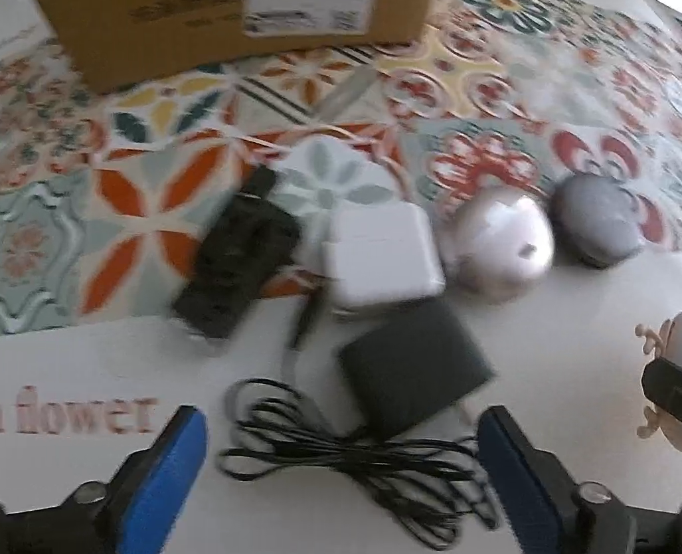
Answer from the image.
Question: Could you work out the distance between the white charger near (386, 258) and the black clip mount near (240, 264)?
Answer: Around 6.0 cm, point to point.

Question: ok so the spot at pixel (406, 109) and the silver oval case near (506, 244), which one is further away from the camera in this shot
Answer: I think the spot at pixel (406, 109).

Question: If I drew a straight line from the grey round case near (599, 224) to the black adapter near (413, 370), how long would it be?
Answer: Estimated: 12.5 cm.

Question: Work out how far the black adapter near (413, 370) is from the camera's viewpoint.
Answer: 14.9 cm from the camera.

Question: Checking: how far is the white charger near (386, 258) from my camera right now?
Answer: Depth: 16.4 cm.

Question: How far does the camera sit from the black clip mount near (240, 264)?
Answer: It's roughly 16.5 cm from the lens.

